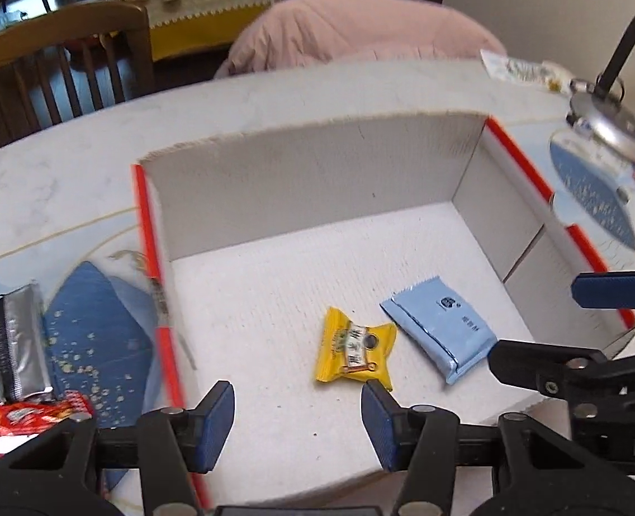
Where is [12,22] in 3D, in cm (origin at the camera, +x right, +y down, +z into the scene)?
(-246.0, -202.8, 235.7)

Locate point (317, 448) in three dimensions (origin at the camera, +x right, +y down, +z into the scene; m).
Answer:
(0.001, 0.124, 0.254)

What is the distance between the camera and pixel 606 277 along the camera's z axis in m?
0.173

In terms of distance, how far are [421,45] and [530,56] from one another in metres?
0.397

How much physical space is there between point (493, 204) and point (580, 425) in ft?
0.887

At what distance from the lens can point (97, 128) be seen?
42.6 centimetres

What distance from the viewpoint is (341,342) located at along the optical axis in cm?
27.9

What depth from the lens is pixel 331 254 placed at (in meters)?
0.347

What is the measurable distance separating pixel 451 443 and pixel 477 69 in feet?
2.212

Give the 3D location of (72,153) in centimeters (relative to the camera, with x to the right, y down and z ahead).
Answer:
(-27.0, -12.2, 40.0)

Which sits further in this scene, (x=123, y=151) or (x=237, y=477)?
(x=123, y=151)

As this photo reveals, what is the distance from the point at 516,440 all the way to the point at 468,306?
0.240 metres

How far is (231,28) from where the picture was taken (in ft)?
5.517

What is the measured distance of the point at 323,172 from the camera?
315 mm

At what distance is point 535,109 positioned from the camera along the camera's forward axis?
1.823 feet

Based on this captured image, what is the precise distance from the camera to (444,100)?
1.714 ft

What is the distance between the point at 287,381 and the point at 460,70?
551mm

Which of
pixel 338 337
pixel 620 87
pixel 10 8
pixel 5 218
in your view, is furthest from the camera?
pixel 10 8

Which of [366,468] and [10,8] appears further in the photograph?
[10,8]

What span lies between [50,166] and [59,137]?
5.4 cm

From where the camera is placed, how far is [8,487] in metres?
0.051

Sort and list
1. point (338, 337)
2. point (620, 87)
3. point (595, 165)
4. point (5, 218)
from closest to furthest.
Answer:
point (338, 337)
point (5, 218)
point (595, 165)
point (620, 87)

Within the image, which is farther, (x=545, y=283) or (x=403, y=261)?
(x=403, y=261)
